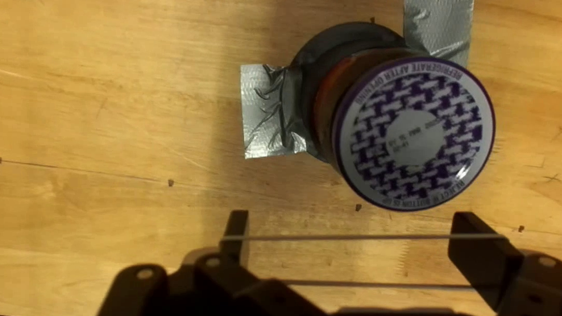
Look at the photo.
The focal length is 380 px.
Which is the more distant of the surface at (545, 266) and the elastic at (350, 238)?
the elastic at (350, 238)
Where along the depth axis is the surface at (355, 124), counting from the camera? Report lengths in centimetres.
16.6 centimetres
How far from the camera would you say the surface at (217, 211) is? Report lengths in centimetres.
31.5 centimetres
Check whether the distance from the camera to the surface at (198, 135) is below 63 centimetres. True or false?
true
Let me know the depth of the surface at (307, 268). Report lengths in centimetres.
33.2 centimetres
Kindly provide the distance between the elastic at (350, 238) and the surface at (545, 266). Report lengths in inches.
8.1 inches
